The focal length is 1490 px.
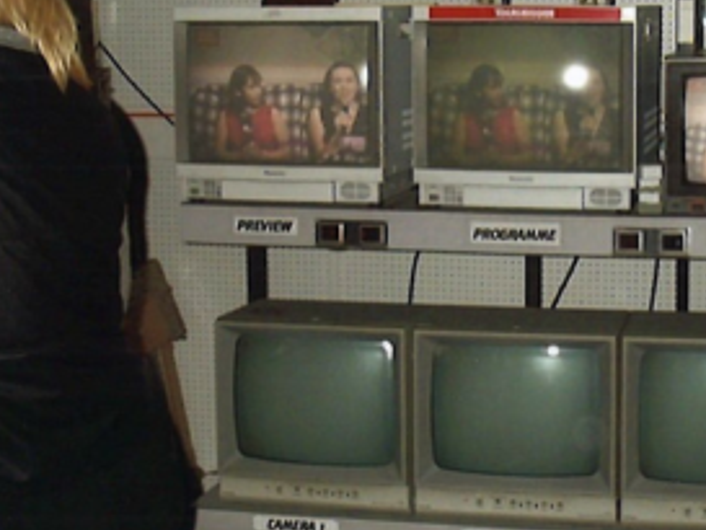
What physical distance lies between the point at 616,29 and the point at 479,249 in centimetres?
63

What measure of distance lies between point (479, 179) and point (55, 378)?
1.76m

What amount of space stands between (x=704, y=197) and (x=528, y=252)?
443 mm

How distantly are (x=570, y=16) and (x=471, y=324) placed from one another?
0.80 metres

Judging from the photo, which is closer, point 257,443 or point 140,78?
point 257,443

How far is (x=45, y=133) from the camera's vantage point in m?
2.09

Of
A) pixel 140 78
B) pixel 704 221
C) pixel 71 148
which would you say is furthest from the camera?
pixel 140 78

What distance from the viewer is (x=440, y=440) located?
371 cm

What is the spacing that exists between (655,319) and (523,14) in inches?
33.2

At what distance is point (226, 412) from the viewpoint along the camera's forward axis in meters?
3.84

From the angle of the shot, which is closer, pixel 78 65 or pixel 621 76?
pixel 78 65

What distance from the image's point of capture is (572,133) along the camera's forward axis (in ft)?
11.8

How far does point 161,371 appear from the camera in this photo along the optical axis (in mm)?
4567

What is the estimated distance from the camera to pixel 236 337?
3.81 meters

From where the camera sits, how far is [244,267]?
4.64 metres

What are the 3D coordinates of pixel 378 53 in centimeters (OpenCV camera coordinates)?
(6, -52, 367)

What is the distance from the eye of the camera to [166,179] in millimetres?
4622

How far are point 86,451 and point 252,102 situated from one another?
1.78 meters

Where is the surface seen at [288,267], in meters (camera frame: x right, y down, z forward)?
(-0.20, 0.01, 4.59)

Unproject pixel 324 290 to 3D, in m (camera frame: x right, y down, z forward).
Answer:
(-0.09, 0.08, 4.57)

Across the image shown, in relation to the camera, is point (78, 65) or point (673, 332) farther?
point (673, 332)

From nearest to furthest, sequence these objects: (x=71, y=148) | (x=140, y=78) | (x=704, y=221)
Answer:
(x=71, y=148), (x=704, y=221), (x=140, y=78)

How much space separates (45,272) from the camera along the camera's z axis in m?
2.07
